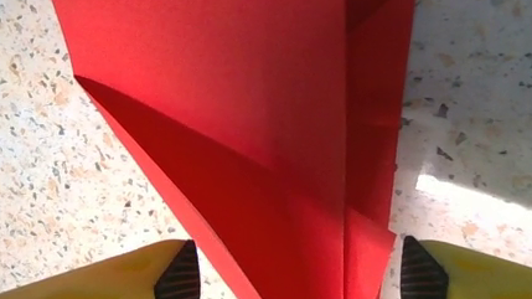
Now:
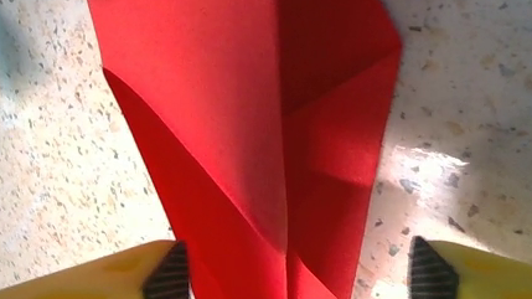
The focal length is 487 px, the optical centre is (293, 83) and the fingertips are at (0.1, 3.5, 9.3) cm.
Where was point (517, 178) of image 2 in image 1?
[504, 101]
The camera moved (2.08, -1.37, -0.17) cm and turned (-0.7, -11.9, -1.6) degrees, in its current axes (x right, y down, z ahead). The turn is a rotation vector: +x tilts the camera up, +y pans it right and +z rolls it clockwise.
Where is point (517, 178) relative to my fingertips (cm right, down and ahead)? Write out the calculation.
In image 1: (504, 101)
Lens distortion: small
Corrected for the turn = (504, 101) rotated by (0.7, 11.9, 1.6) degrees = (637, 105)
Shift in x = 637 − 517 = 120 px
Pixels from centre = 637 − 293 = 344 px
Depth = (focal length × move right − pixels from centre × move ahead) ÷ shift = (487 × 2.08 − 344 × (-0.17)) ÷ 120 = (1012.96 − (-58.48)) ÷ 120 = 1071.44 ÷ 120 = 8.9 cm
Right of the camera = (x − centre x) × depth ÷ focal length = (517 − 293) × 8.9 ÷ 487 = 4.1 cm
Down from the camera = (y − centre y) × depth ÷ focal length = (178 − 83) × 8.9 ÷ 487 = 1.7 cm
From the fingertips = (right, down, depth) − fingertips = (4.1, 1.7, 8.9) − (0.1, 3.5, 9.3) = (4.0, -1.8, -0.4) cm
Is that point where the fingertips would close? maybe
